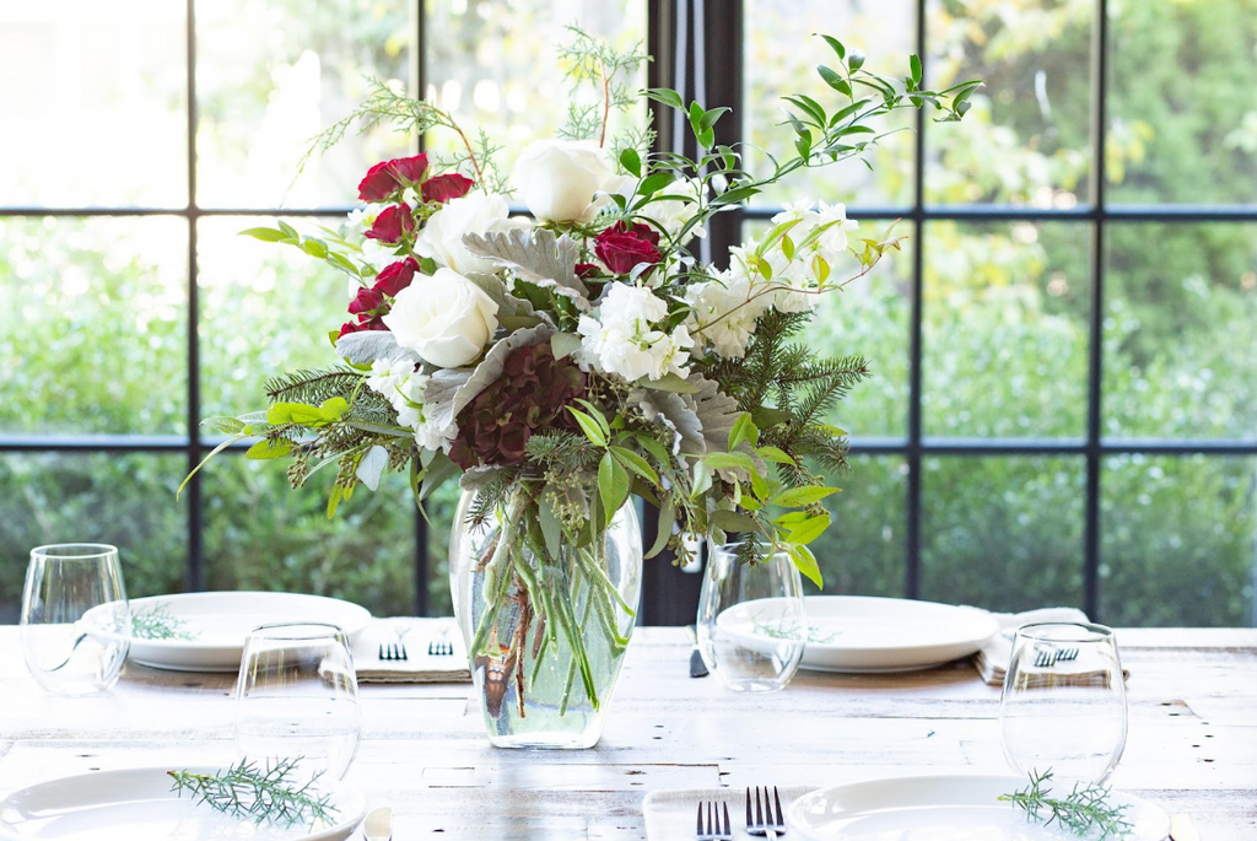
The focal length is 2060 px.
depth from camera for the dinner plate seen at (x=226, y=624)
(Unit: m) 2.02
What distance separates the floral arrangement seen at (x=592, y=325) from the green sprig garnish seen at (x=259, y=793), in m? 0.41
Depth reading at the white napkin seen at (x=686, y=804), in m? 1.53
